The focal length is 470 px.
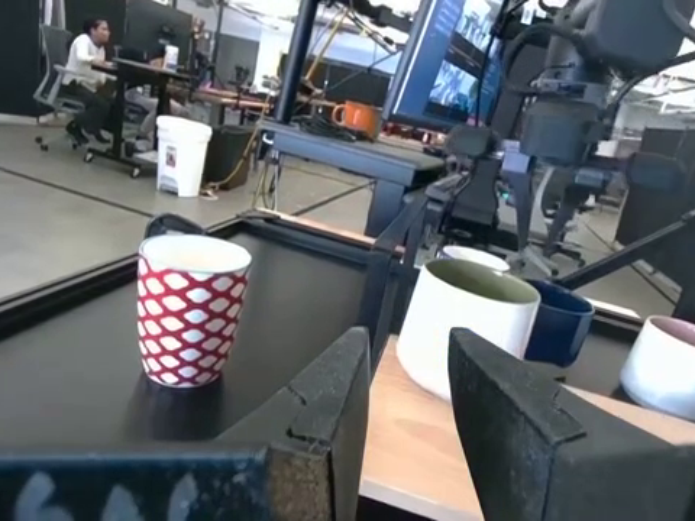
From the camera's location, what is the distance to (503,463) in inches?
2.91

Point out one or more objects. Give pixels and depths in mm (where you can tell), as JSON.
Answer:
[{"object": "olive-lined mug", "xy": [469, 322]}, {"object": "pink-patterned mug", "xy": [191, 307], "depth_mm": 357}]

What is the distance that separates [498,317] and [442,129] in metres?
0.921

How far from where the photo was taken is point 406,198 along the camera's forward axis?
115.1 centimetres

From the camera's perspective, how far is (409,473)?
0.276 m

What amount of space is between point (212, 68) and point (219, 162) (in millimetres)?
1139

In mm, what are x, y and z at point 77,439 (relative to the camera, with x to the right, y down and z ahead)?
(-180, 119, 317)

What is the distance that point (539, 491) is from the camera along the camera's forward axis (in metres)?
0.063

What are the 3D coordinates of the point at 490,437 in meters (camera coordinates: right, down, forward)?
(0.025, 0.030, 0.079)

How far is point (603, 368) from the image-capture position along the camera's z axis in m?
0.579

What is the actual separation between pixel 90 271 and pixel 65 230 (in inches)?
106.25

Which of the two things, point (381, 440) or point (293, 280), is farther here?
point (293, 280)

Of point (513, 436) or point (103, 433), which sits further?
point (103, 433)

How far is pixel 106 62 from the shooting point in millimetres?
3980

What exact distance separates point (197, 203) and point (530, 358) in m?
3.600

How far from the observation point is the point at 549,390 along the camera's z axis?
0.238 ft

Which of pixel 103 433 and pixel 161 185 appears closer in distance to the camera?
pixel 103 433

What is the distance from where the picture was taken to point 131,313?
0.490m
